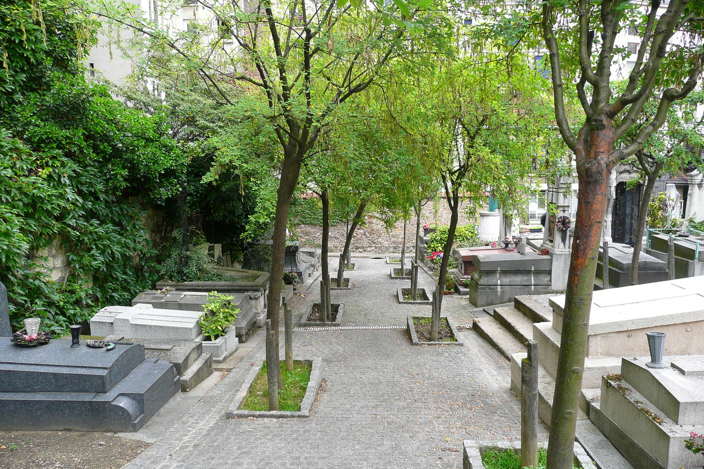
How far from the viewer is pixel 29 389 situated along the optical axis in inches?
207

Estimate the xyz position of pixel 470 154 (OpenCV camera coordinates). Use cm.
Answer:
(231, -157, 895)

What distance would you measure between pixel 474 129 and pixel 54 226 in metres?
8.01

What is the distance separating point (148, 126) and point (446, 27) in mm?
7121

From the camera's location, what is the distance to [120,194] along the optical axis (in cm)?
1039

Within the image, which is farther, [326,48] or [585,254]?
[326,48]

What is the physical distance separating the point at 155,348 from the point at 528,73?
27.3ft

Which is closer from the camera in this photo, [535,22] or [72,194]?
[535,22]

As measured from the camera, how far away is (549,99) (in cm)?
995

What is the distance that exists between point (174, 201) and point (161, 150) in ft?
6.91

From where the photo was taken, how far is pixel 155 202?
38.0 feet

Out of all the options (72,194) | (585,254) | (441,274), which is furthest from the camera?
(441,274)

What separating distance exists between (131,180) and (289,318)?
19.8 ft

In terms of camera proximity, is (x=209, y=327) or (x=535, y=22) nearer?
(x=535, y=22)

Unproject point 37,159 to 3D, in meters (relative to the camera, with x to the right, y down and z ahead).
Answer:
(-5.64, -1.34, 8.23)

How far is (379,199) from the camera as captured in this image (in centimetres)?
1093

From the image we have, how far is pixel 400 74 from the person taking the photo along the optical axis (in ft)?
23.9

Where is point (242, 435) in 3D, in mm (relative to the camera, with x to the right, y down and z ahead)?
(-1219, 2246, 5121)

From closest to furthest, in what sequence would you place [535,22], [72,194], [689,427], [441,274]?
[689,427], [535,22], [72,194], [441,274]

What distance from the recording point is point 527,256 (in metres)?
12.1

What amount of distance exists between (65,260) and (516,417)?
28.3ft

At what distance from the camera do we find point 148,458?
15.4ft

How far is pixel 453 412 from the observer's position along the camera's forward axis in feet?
19.1
